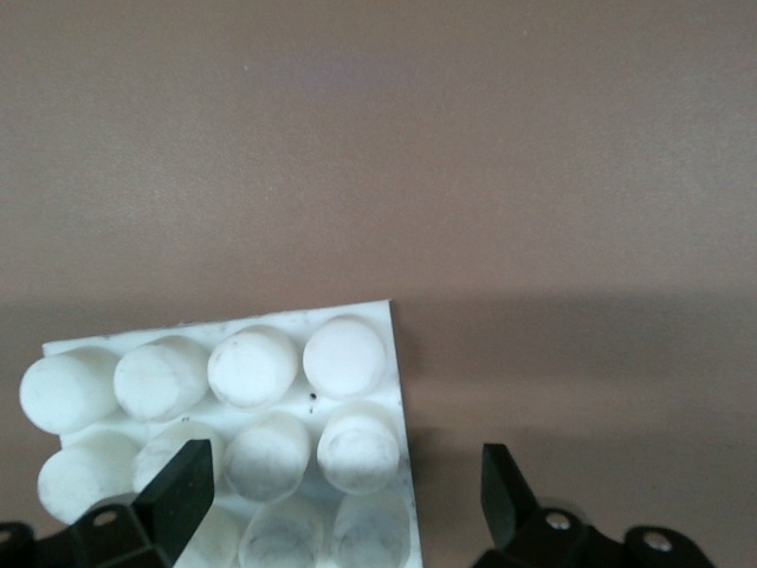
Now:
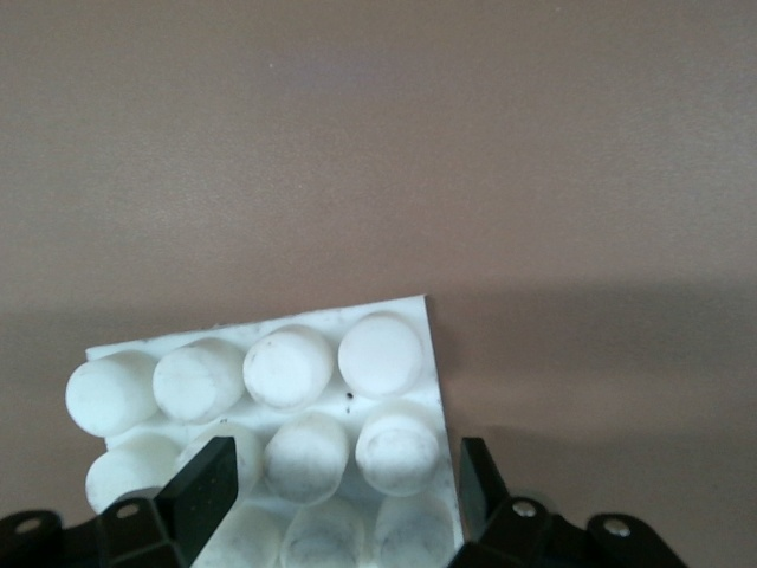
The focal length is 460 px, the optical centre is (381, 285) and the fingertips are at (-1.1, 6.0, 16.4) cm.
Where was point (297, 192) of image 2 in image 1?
[267, 194]
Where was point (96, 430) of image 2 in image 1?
[51, 427]
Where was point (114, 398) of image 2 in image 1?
[71, 394]
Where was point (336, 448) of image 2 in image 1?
[298, 447]
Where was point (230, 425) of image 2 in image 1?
[191, 423]
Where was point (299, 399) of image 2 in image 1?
[263, 398]
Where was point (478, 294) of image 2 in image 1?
[441, 300]
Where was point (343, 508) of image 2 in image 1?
[303, 506]
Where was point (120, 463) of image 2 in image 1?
[75, 461]
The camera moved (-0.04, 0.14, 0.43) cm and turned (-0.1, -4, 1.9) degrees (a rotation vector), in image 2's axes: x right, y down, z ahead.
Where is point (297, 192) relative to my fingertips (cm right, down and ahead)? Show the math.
Same point in image 1: (267, 194)
Lens distortion: small
With the camera's turn undone = (267, 194) rotated by (0.1, 4, -1.9) degrees = (298, 198)
Parallax in y = 198 - 192 = 6 px, too small to triangulate
Estimated depth: about 16.3 cm
Right of the camera = (x - centre x) * depth / focal length = (297 - 381) * 16.3 / 460 = -3.0 cm
Down from the camera = (y - centre y) * depth / focal length = (192 - 285) * 16.3 / 460 = -3.3 cm
Offset = (right, down, depth) - fingertips = (-3.0, -3.3, 16.3) - (-1.1, 6.0, 16.4) = (-1.9, -9.3, -0.1) cm
Between the fingers? no
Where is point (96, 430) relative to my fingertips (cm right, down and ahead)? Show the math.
Same point in image 1: (51, 427)
Lens distortion: small
With the camera's turn undone = (51, 427) rotated by (0.1, 4, -1.9) degrees = (102, 430)
Parallax in x = 102 - 96 = 6 px, too small to triangulate
Estimated depth: about 15.3 cm
Right of the camera = (x - centre x) * depth / focal length = (96 - 381) * 15.3 / 460 = -9.5 cm
Down from the camera = (y - centre y) * depth / focal length = (430 - 285) * 15.3 / 460 = 4.8 cm
Offset = (right, down, depth) - fingertips = (-9.5, 4.8, 15.3) - (-1.1, 6.0, 16.4) = (-8.4, -1.2, -1.1) cm
Between the fingers? no
